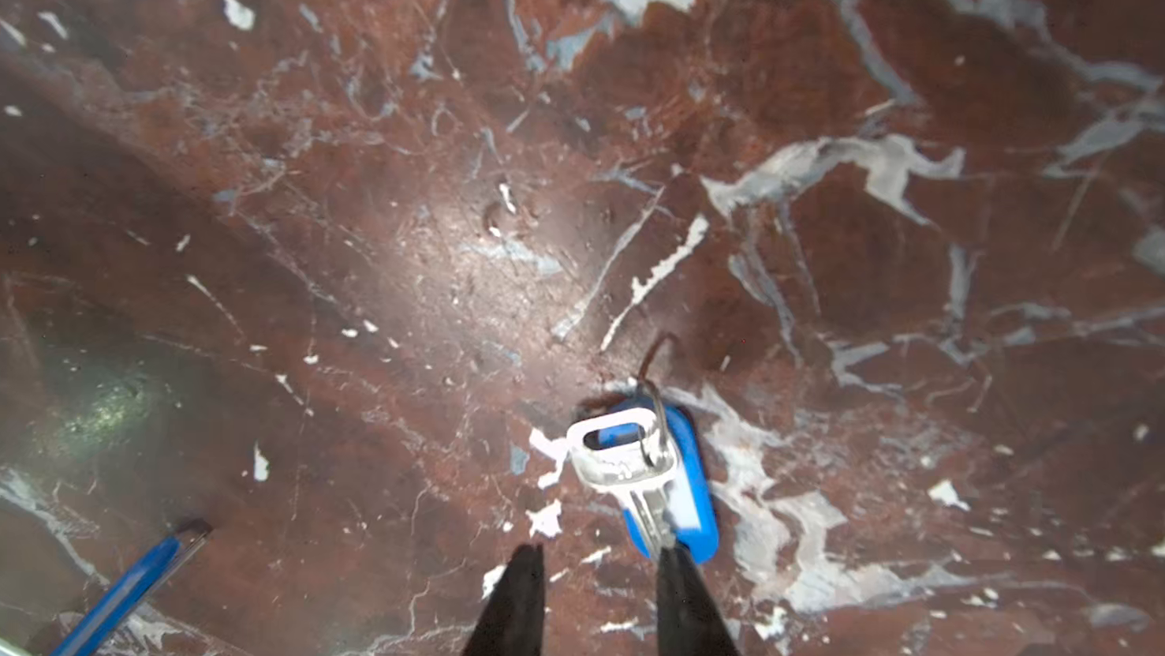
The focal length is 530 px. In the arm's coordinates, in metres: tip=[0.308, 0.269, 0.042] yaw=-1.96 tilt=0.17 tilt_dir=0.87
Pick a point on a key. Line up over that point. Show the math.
Key: pixel (625, 456)
Where the gripper would land: (621, 444)
Gap right in the picture ≈ 0.001 m
Gap up in the picture ≈ -0.003 m
Picture right, in the arm's axes = (cos(yaw), sin(yaw)) = (cos(-1.96), sin(-1.96)) = (-0.379, -0.925)
Picture up, in the arm's axes = (-sin(yaw), cos(yaw)) = (0.925, -0.379)
Move = gap right * picture right + gap up * picture up = 0.001 * (-0.379, -0.925) + (-0.003) * (0.925, -0.379) = (-0.003, 0.000) m
Goal = tip + move = (0.308, 0.269) + (-0.003, 0.000) = (0.305, 0.269) m
Distance to move = sqrt((-0.003)^2 + 0.000^2) = 0.003 m
Lined up before moving (within 0.02 m)? 0.003 < 0.02, so yes
